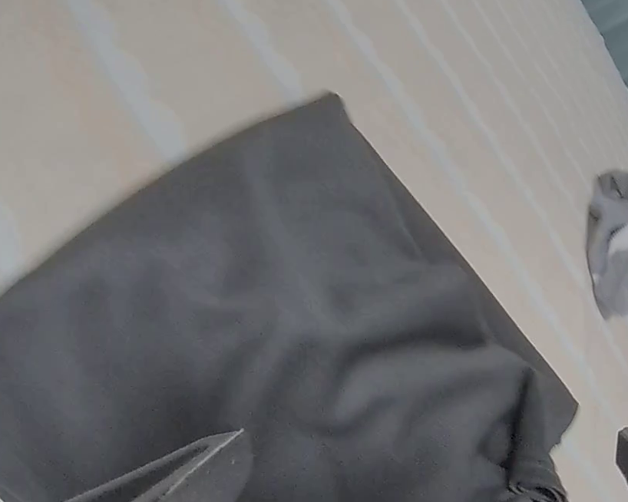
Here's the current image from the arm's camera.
What's the difference between how far point (578, 110) is and how far point (461, 454) is from the camera (inches)? Round it.
12 inches.
Figure out whether point (352, 397) or point (501, 401) is nearer the camera.
Point (352, 397).
point (315, 443) further from lens than point (87, 286)
True or false?
True.
Give the 3D distance separating point (87, 286) and point (352, 397). (Unit: inches) Round it.
4 inches.
Camera-to-point (249, 262) range (inches)? Round it.
6 inches.
How much distance lies between point (501, 401) and point (461, 454), point to point (inches)? Round it.
2 inches.
